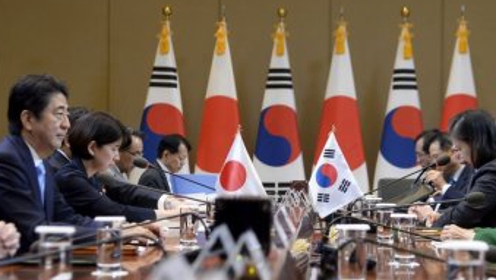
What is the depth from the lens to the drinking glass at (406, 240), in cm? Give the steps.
Edge pixels: (403, 213), (402, 267)
Physical size across the line of sight ≈ 18.6 cm
Size in pixels = √((403 - 402)² + (267 - 213)²) = 54 px
Focal length ≈ 770 px
Distance = focal length × physical size / size in pixels = 770 × 18.6 / 54 = 265.2 cm
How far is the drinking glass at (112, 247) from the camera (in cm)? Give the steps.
Edge pixels: (110, 216), (110, 277)
Physical size across the line of sight ≈ 16.3 cm
Size in pixels = 277 - 216 = 61 px
Distance = focal length × physical size / size in pixels = 770 × 16.3 / 61 = 205.8 cm
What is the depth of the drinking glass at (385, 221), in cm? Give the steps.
Edge pixels: (385, 202), (383, 241)
Physical size across the line of sight ≈ 13.9 cm
Size in pixels = √((385 - 383)² + (241 - 202)²) = 39 px
Distance = focal length × physical size / size in pixels = 770 × 13.9 / 39 = 274.4 cm
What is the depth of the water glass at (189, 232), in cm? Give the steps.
Edge pixels: (188, 212), (188, 248)
Physical size across the line of sight ≈ 13.2 cm
Size in pixels = 248 - 212 = 36 px
Distance = focal length × physical size / size in pixels = 770 × 13.2 / 36 = 282.3 cm
